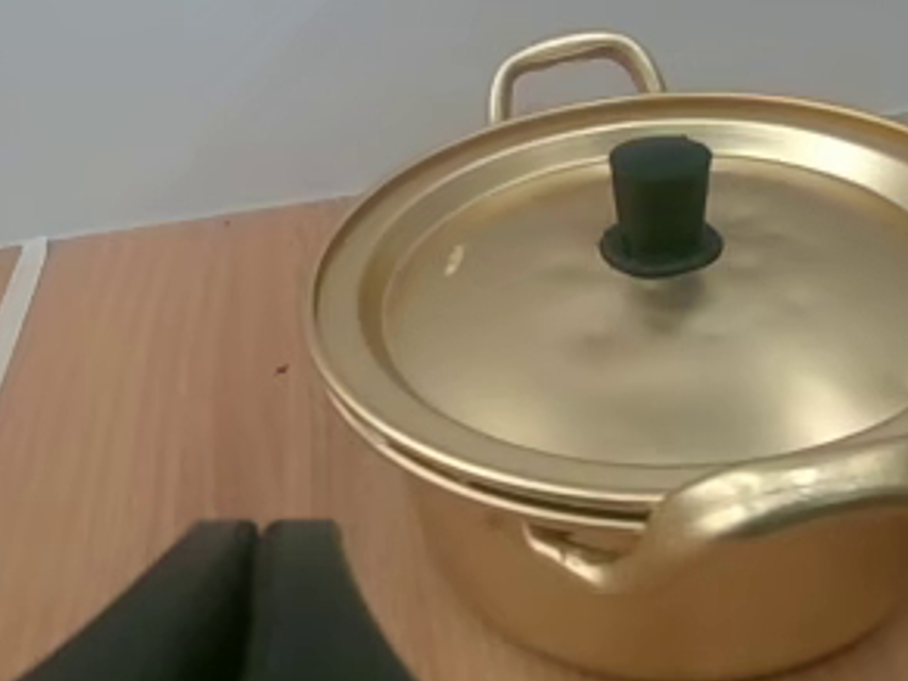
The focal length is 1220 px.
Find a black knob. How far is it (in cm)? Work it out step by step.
Position in the image: (663, 234)
Opposite edges: (660, 138), (660, 275)
Size in pixels = 275 - 138 = 137 px
True size: about 3.1 cm
Depth = focal length * true size / size in pixels = 1220 * 3.1 / 137 = 27.6 cm
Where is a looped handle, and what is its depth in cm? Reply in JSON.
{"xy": [592, 45], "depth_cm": 36.1}
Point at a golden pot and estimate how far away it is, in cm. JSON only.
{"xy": [688, 436], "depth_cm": 23.7}
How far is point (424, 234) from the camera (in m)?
0.32
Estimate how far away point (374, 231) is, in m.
0.31
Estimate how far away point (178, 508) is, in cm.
34.8
